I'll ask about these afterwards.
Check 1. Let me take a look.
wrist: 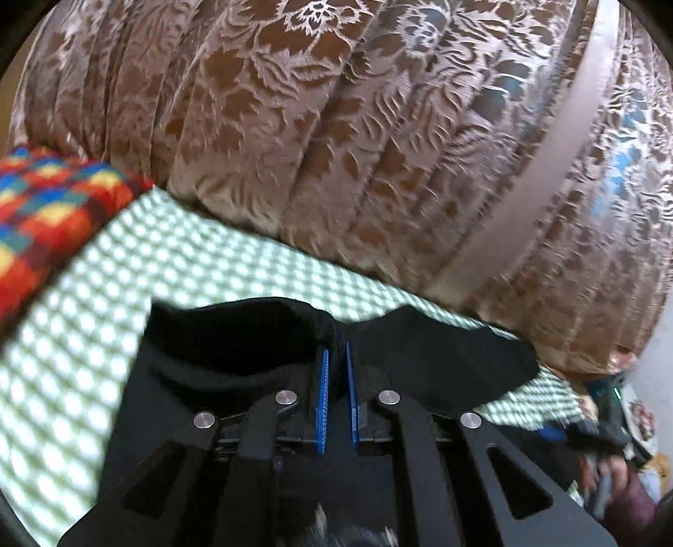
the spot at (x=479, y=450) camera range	4.9 centimeters
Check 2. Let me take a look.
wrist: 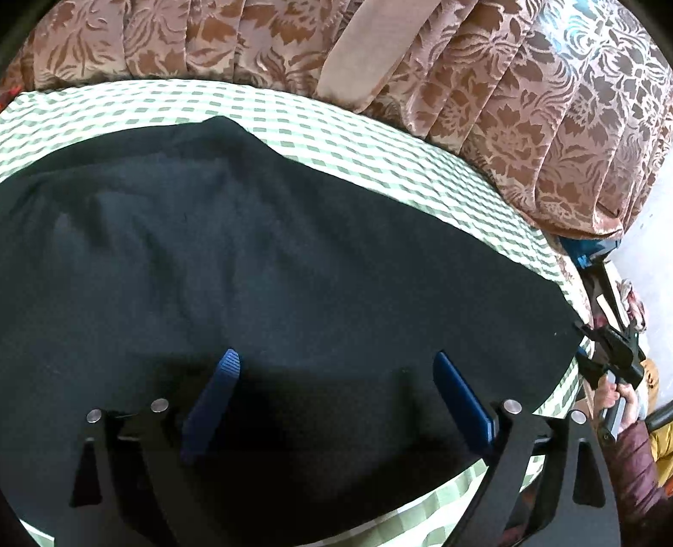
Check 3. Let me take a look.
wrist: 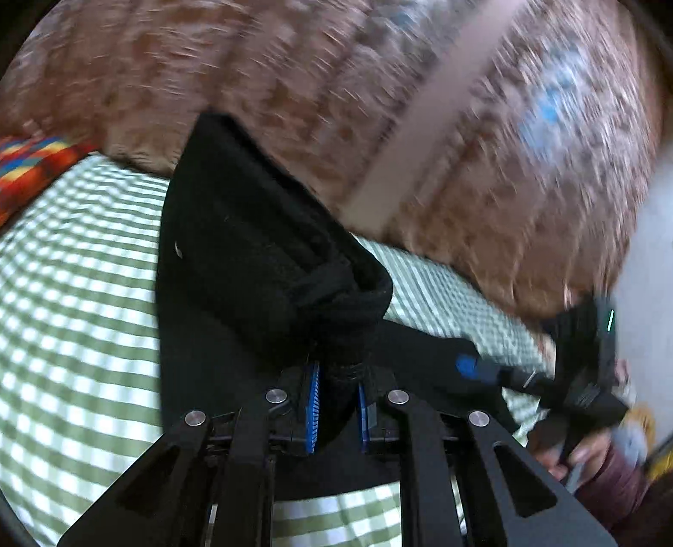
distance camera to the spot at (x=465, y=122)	41.9 centimeters
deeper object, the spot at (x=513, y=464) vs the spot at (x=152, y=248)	the spot at (x=152, y=248)
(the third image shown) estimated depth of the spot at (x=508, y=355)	53.0 centimeters
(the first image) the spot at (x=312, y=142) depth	35.8 centimeters
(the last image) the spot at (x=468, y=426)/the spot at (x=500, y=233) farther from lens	the spot at (x=500, y=233)
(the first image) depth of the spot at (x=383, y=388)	8.4 centimeters
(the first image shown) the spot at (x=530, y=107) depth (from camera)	28.8 centimeters
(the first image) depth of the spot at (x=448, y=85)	29.1 centimeters
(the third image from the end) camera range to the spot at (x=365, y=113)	32.9 centimeters
